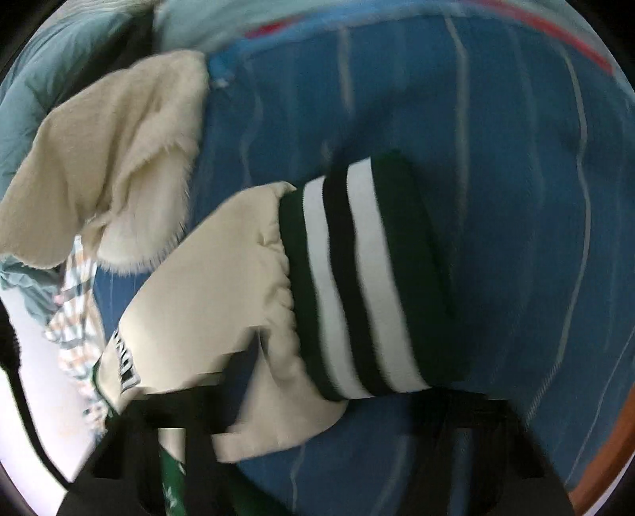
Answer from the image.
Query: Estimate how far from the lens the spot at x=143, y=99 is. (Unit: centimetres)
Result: ~13.0 cm
